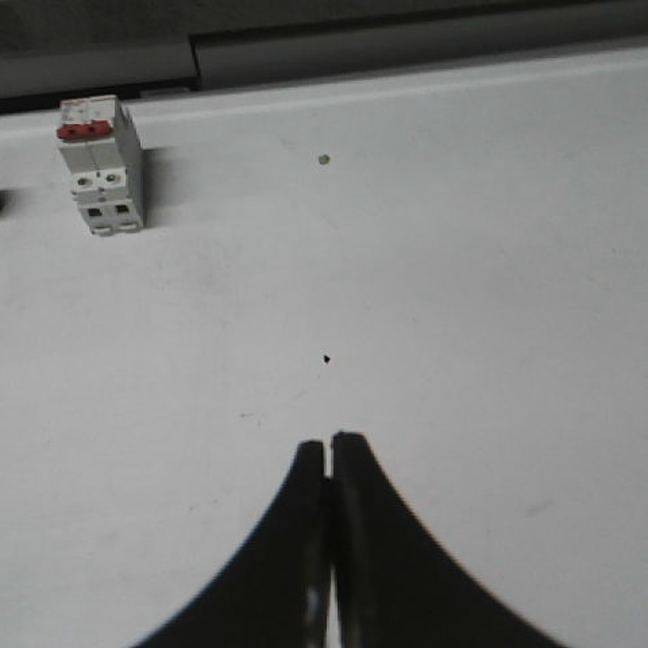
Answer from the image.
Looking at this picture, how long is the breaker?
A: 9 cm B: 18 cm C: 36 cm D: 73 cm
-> A
